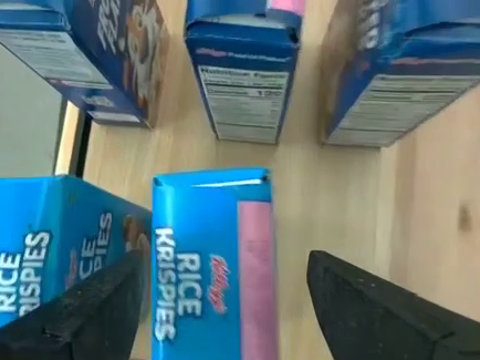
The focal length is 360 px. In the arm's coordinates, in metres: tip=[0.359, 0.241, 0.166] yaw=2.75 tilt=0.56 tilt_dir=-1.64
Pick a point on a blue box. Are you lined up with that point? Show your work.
Blue box: pixel (208, 276)
Where the gripper would land: (227, 265)
Gap right in the picture ≈ -0.005 m
Gap up in the picture ≈ -0.003 m
Picture right, in the arm's axes = (cos(yaw), sin(yaw)) = (cos(2.75), sin(2.75)) = (-0.924, 0.382)
Picture up, in the arm's axes = (-sin(yaw), cos(yaw)) = (-0.382, -0.924)
Move = gap right × picture right + gap up × picture up = -0.005 × (-0.924, 0.382) + (-0.003) × (-0.382, -0.924) = (0.006, 0.001) m
Goal = tip + move = (0.359, 0.241) + (0.006, 0.001) = (0.365, 0.242) m
Distance to move = √(0.006² + 0.001²) = 0.006 m
Lined up (within 0.02 m)? 0.006 < 0.02, so yes
